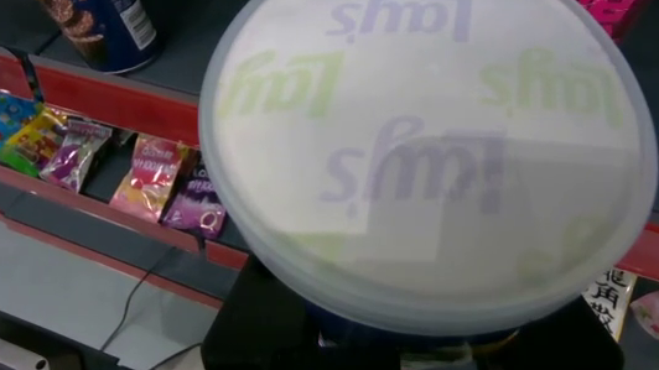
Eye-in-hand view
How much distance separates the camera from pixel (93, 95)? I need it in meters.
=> 0.361 m.
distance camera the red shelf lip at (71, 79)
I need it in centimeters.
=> 36.3 cm.
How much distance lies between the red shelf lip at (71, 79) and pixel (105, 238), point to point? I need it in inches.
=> 38.7 in.
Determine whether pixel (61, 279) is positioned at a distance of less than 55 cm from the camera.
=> No.
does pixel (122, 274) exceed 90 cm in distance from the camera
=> Yes.
